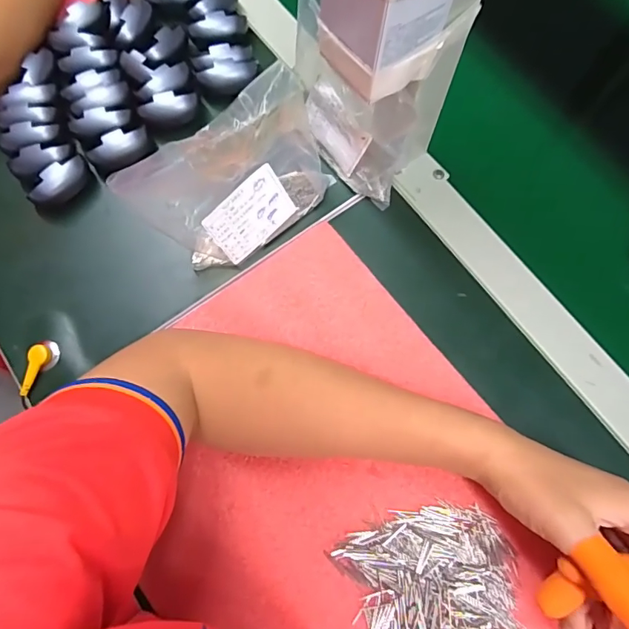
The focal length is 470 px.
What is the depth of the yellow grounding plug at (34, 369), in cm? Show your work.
Edges: (48, 348), (19, 394)
Physical size: about 4.3 cm
Size in pixels = sqrt((48 - 19)^2 + (394 - 348)^2) = 54 px
Depth = focal length * physical size / size in pixels = 470 * 4.3 / 54 = 37.4 cm
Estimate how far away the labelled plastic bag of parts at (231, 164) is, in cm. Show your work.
Edges: (130, 207), (303, 88)
Physical size: about 15.7 cm
Size in pixels = sqrt((303 - 130)^2 + (207 - 88)^2) = 210 px
Depth = focal length * physical size / size in pixels = 470 * 15.7 / 210 = 35.1 cm
